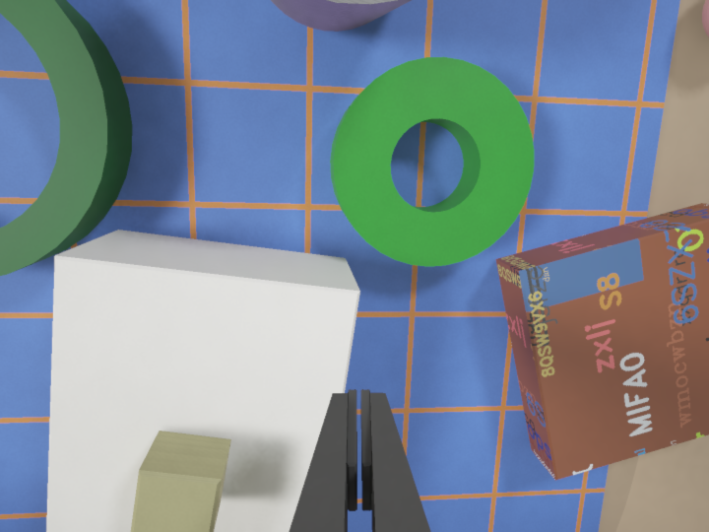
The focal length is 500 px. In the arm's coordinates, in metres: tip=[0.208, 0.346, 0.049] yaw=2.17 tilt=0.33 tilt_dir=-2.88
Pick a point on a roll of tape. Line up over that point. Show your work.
Roll of tape: pixel (482, 144)
Going straight down, the gripper lands at: (346, 357)
Gap right in the image ≈ 0.051 m
Gap up in the image ≈ 0.063 m
Image right, in the arm's axes = (cos(yaw), sin(yaw)) = (cos(2.17), sin(2.17)) = (-0.564, 0.826)
Image up, in the arm's axes = (-sin(yaw), cos(yaw)) = (-0.826, -0.564)
Move = gap right * image right + gap up * image up = 0.051 * (-0.564, 0.826) + 0.063 * (-0.826, -0.564) = (-0.081, 0.007) m
Goal = tip + move = (0.208, 0.346) + (-0.081, 0.007) = (0.127, 0.353) m
Distance to move = sqrt((-0.081)^2 + 0.007^2) = 0.081 m
Lined up before the move (within 0.02 m)? 0.081 >= 0.02, so no
